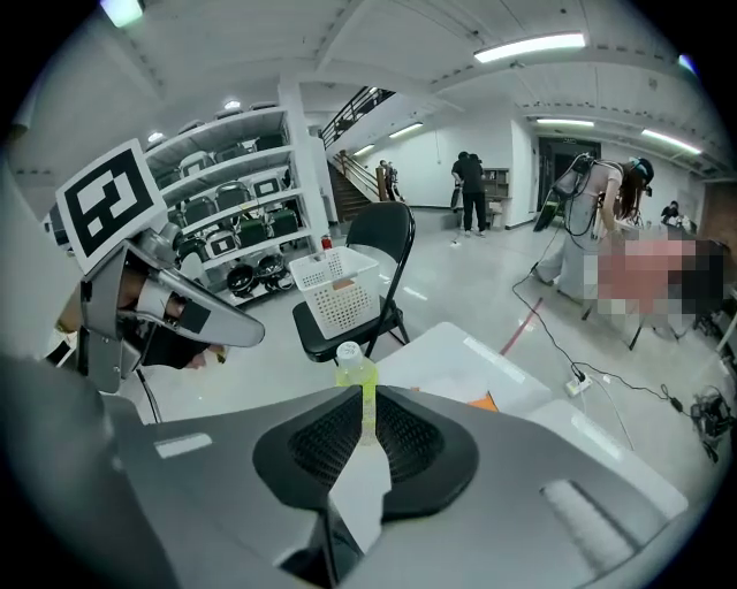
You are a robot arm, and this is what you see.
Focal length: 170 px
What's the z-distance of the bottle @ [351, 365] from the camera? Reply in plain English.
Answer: The camera is separated from the bottle @ [351, 365] by 208 mm.
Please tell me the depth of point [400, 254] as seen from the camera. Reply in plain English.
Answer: Point [400, 254] appears at a camera distance of 520 mm.
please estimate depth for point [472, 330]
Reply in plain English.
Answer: In camera coordinates, point [472, 330] has a depth of 1038 mm.
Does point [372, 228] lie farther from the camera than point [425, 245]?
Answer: no
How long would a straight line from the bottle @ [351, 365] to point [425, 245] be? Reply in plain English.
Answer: The straight-line distance between the bottle @ [351, 365] and point [425, 245] is 2718 mm.
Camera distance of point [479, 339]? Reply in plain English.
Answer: Point [479, 339] appears at a camera distance of 960 mm.
